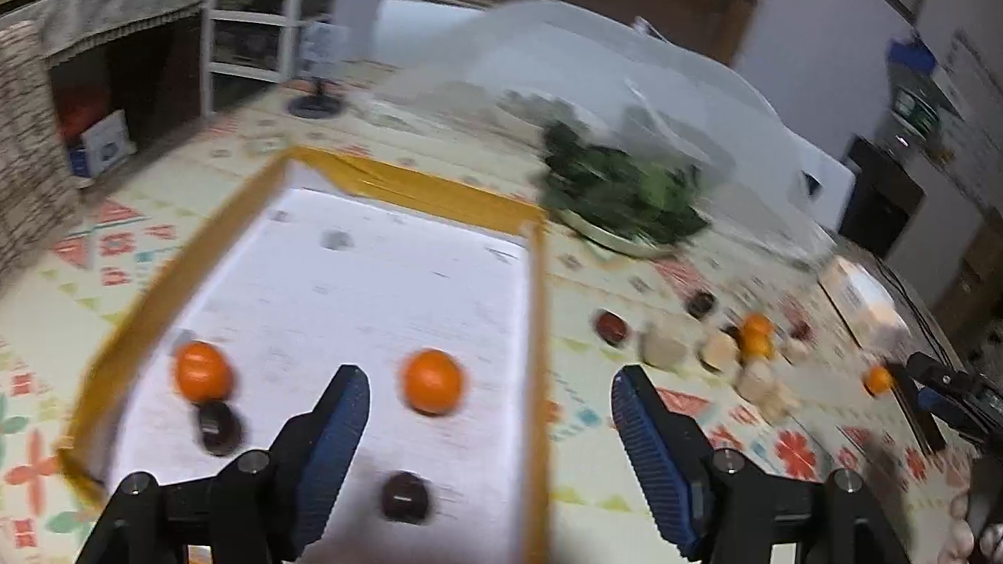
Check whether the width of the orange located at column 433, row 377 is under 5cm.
yes
